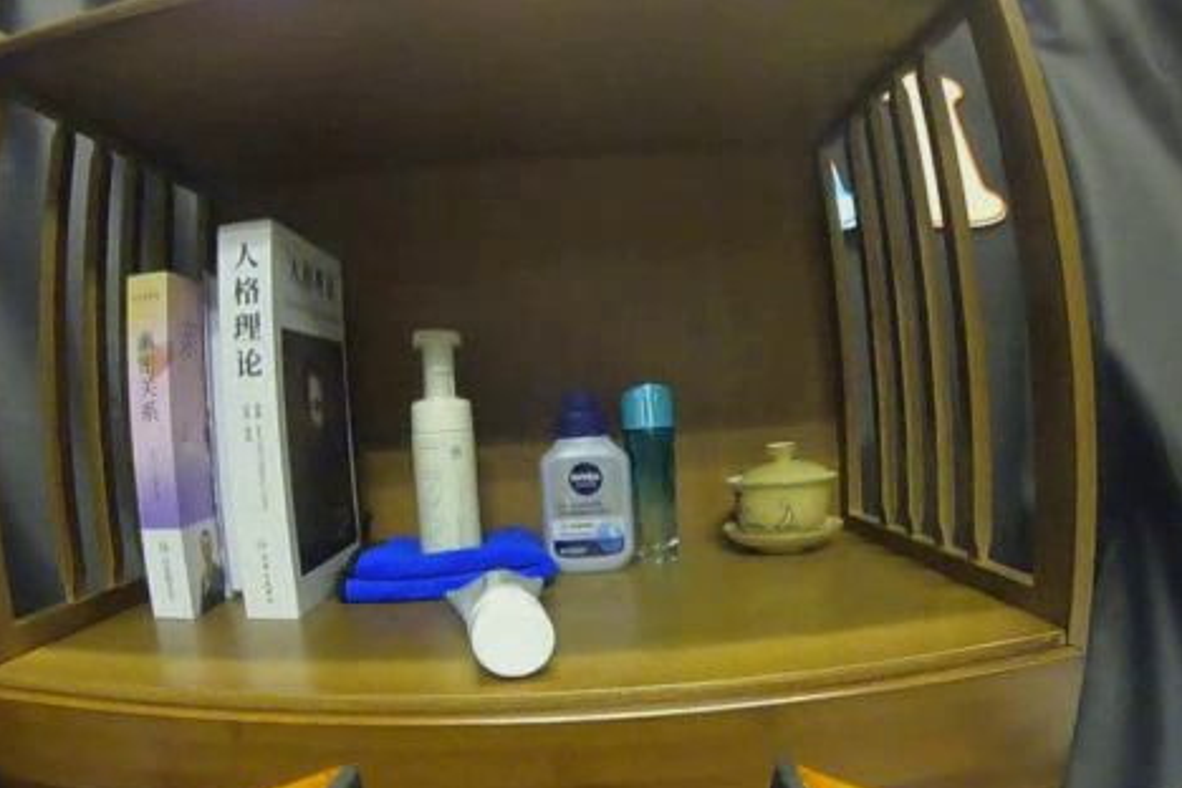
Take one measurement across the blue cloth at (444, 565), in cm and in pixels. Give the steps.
Actual size ≈ 12.9 cm
Opposite edges: (350, 574), (549, 556)
Size in the image = √((549 - 350)² + (574 - 556)²) = 200 px
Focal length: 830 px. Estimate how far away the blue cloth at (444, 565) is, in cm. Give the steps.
Distance = focal length · actual size / size in the image = 830 · 12.9 / 200 = 53.5 cm
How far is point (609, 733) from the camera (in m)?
0.32
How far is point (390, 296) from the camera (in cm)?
68.0
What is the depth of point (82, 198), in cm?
47.8
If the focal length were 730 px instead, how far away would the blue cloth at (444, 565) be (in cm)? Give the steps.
Distance = focal length · actual size / size in the image = 730 · 12.9 / 200 = 47.1 cm
